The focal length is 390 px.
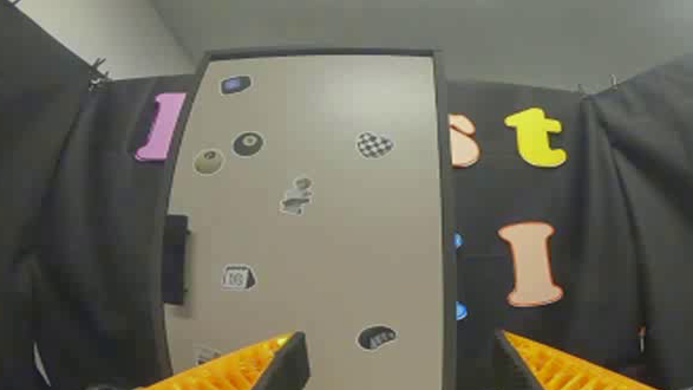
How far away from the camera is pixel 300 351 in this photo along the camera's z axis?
14.4 cm

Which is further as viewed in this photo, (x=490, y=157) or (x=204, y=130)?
(x=490, y=157)

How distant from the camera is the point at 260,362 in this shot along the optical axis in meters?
0.12

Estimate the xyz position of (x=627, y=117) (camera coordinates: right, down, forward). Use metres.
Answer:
(0.741, -0.264, 0.832)

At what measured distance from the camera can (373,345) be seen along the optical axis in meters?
0.40

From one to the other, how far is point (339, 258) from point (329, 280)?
31mm

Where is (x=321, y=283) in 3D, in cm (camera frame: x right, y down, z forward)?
(-2.9, 11.2, 43.2)

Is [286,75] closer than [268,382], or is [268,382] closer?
[268,382]

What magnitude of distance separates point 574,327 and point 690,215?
0.46 meters

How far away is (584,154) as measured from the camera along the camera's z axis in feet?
3.25

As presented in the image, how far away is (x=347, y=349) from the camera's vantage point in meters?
0.40

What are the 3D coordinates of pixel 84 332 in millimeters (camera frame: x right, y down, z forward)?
(-748, 397, 829)

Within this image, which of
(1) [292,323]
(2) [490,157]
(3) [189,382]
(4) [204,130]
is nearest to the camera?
(3) [189,382]

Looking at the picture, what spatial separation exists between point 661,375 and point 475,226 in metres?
0.69

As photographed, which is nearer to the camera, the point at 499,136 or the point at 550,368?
the point at 550,368

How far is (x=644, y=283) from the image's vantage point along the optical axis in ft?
2.24

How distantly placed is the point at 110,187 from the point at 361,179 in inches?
34.45

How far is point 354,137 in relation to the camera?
1.618 ft

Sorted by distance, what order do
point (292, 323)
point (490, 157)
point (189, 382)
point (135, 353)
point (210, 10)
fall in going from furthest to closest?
point (210, 10)
point (490, 157)
point (135, 353)
point (292, 323)
point (189, 382)

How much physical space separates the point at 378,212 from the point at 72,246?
3.142 feet

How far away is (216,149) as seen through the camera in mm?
506

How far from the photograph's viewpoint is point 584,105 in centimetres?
103.8

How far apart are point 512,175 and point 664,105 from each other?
503mm
